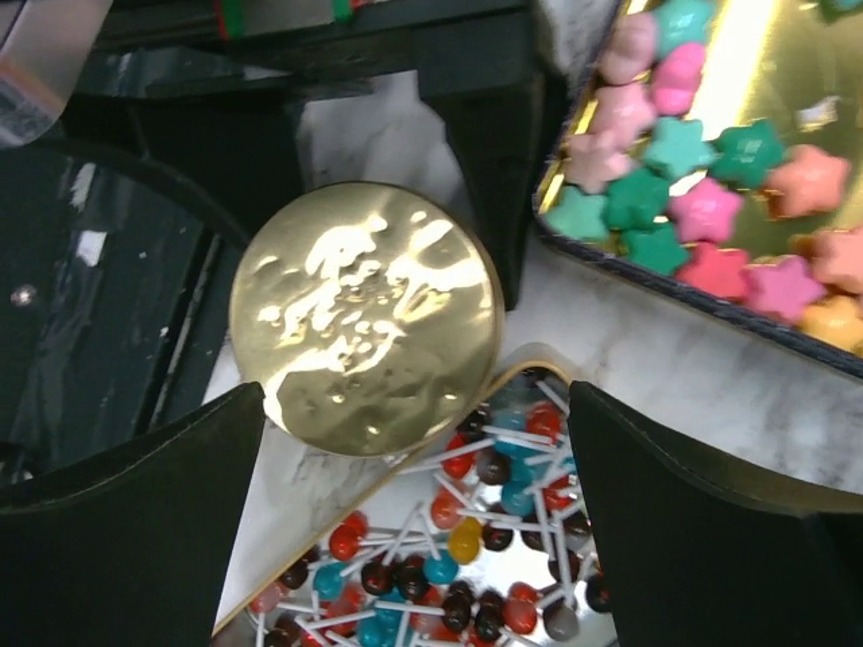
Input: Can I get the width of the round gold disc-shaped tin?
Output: 8.2 centimetres.
